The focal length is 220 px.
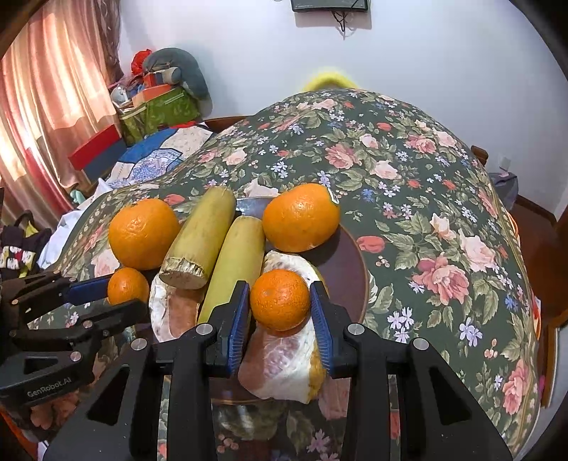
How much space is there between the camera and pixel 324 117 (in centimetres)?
35.6

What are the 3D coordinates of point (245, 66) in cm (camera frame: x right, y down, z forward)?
(-20.4, -108.4, 109.4)

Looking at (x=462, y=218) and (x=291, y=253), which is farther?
(x=462, y=218)

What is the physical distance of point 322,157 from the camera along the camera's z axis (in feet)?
0.97

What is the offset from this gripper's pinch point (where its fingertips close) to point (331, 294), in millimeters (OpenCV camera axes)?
(37, 5, 19)

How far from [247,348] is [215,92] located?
1677 millimetres

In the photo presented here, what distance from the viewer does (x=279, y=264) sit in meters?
0.16

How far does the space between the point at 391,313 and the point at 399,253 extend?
0.216 feet

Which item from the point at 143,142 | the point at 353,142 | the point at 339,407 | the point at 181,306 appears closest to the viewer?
the point at 339,407

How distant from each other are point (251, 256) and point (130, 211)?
0.10m

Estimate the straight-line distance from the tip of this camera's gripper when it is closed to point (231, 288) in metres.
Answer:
0.03

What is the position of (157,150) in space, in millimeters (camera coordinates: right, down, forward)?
(-504, -354, 775)

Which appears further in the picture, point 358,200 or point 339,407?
point 358,200

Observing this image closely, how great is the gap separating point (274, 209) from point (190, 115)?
1602 mm

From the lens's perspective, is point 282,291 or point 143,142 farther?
point 143,142

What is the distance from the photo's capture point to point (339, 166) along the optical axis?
0.28 meters

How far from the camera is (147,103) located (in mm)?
1022

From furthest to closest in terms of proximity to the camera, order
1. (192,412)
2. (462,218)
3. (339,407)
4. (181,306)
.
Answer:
(462,218) > (181,306) > (339,407) > (192,412)

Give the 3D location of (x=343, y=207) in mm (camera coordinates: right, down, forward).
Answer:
(73, -30, 235)

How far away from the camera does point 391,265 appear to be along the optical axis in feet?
0.55

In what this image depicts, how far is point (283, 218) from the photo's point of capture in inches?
6.24

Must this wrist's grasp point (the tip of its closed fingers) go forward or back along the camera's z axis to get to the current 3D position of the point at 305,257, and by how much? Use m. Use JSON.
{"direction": "forward", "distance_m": 0.048}

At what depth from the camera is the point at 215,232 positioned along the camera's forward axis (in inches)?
6.43

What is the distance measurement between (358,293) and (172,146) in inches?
35.62

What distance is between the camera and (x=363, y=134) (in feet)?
1.06

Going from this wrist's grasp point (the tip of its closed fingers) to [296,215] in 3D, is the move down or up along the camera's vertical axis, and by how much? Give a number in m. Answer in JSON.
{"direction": "up", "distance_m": 0.051}

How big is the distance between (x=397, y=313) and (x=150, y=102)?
61.31 inches
